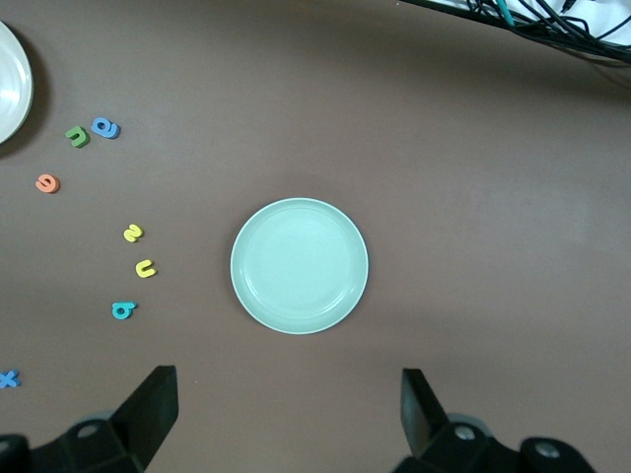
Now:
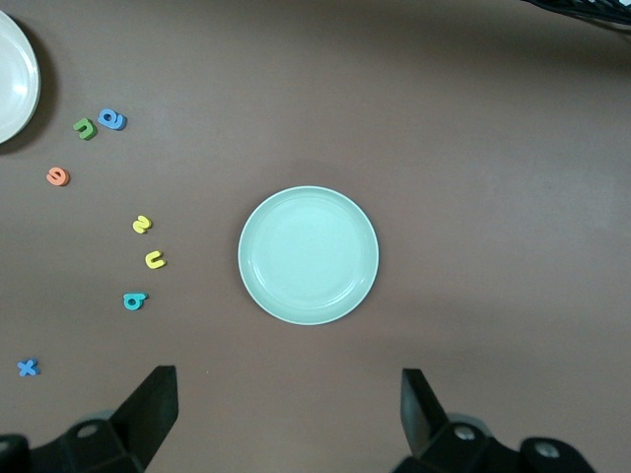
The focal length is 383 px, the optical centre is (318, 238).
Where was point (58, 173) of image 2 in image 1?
[48, 181]
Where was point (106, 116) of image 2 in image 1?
[100, 125]
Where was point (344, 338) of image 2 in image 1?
[333, 347]
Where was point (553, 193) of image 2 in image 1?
[532, 208]
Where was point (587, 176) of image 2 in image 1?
[563, 193]
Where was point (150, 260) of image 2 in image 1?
[140, 269]
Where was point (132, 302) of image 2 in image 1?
[121, 311]
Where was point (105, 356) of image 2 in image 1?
[91, 366]
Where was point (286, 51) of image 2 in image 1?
[281, 67]
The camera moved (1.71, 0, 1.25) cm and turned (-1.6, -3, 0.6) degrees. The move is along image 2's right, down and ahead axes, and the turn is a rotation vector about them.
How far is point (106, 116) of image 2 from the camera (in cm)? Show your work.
Match in image 1: (100, 125)
Lens distortion: small
Corrected for the turn = (100, 125) rotated by (1.6, 3, -0.6) degrees = (123, 119)
Shift in x = 123 - 106 = 17 px
Pixels from centre = 123 - 318 = -195 px
Depth = (focal length · move right - pixels from centre · move ahead) / shift = (383 · 1.71 - (-195) · 1.25) / 17 = (654.93 - (-243.75)) / 17 = 898.68 / 17 = 52.9 cm
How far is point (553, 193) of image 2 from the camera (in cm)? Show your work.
Match in image 1: (532, 208)
Lens distortion: small
Corrected for the turn = (532, 208) rotated by (1.6, 3, -0.6) degrees = (559, 194)
Shift in x = 559 - 553 = 6 px, too small to triangulate
Depth ≈ 55.4 cm
